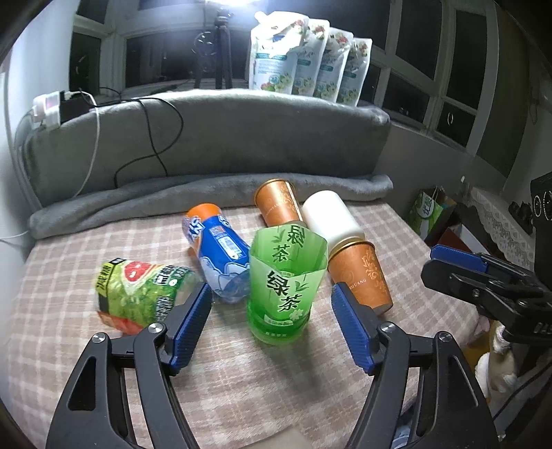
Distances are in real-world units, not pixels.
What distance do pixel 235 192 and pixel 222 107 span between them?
152 millimetres

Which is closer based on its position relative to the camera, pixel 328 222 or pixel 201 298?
pixel 201 298

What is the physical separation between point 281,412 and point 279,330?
0.09 metres

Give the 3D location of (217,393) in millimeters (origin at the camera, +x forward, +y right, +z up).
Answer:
(157, -53, -160)

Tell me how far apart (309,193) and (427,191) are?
58.3 cm

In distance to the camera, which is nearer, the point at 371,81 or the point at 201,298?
the point at 201,298

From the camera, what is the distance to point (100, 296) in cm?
14.4

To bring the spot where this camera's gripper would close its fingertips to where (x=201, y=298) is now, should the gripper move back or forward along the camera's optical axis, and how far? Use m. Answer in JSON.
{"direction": "back", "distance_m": 0.030}

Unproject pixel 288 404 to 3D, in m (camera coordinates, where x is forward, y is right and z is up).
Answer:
(0.156, 0.017, -0.172)

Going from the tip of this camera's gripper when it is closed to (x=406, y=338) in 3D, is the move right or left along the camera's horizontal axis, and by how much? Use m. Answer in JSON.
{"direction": "right", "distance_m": 0.054}

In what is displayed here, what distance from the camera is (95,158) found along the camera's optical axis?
26.6cm

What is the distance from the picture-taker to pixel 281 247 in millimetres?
182

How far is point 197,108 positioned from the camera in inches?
11.43

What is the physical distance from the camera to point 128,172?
314 mm

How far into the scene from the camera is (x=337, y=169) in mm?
463

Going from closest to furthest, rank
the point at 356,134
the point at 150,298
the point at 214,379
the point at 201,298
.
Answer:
the point at 201,298
the point at 150,298
the point at 214,379
the point at 356,134

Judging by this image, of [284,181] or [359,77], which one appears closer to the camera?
[284,181]

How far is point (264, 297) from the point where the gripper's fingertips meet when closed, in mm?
34

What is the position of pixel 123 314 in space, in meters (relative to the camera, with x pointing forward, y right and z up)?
(0.143, -0.131, -0.075)

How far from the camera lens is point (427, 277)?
0.341 ft

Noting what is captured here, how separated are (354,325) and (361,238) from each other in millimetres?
215

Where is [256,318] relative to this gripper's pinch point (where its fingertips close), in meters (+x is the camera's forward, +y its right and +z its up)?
(0.054, -0.015, -0.047)

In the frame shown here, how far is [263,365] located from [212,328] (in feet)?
0.23

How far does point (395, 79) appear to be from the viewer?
1.05 m

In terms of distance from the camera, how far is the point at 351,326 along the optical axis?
0.281 feet

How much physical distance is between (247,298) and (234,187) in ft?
0.66

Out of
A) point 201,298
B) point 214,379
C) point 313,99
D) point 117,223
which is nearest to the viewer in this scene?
point 201,298
